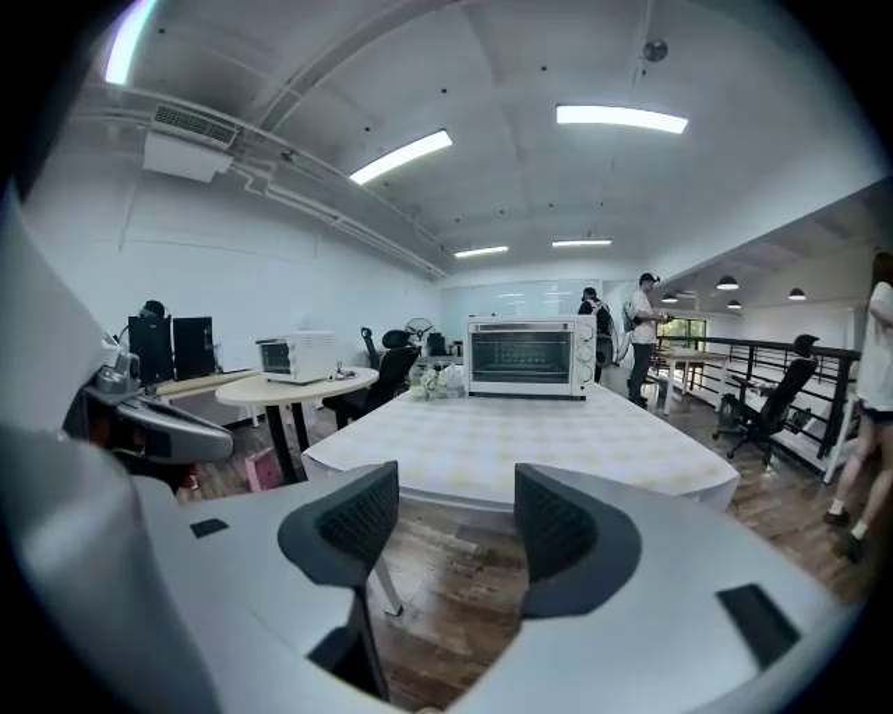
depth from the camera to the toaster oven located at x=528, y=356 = 70 cm
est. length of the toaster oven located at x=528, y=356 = 44 cm
